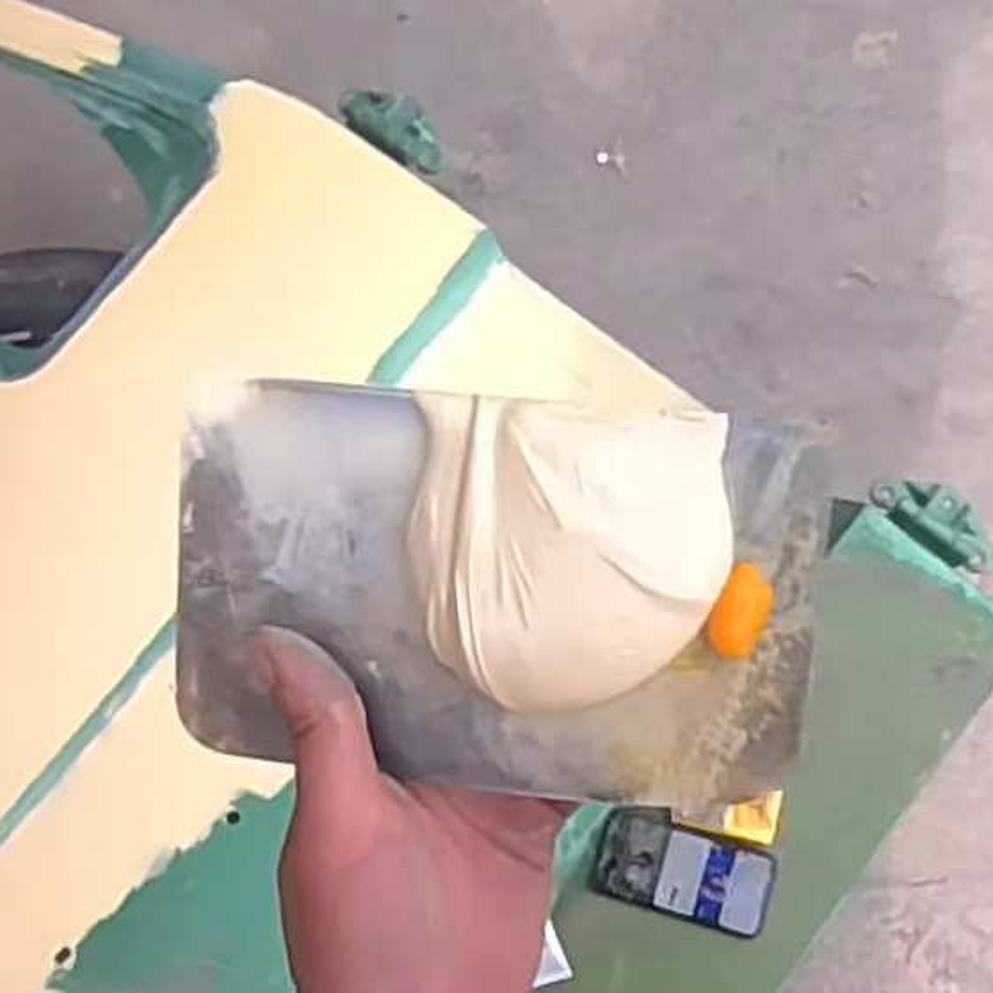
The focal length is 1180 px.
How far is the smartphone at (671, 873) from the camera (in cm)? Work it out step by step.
Edges: (596, 840), (771, 896)
Physical size parallel to the image plane ≈ 15.5 cm
Apparent size = √((771 − 596)² + (896 − 840)²) = 184 px
Depth = focal length × physical size / apparent size = 1180 × 15.5 / 184 = 99.4 cm
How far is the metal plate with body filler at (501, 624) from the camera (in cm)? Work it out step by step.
Edges: (179, 562), (811, 624)
Physical size parallel to the image plane ≈ 16.6 cm
Apparent size = √((811 − 179)² + (624 − 562)²) = 635 px
Depth = focal length × physical size / apparent size = 1180 × 16.6 / 635 = 30.8 cm
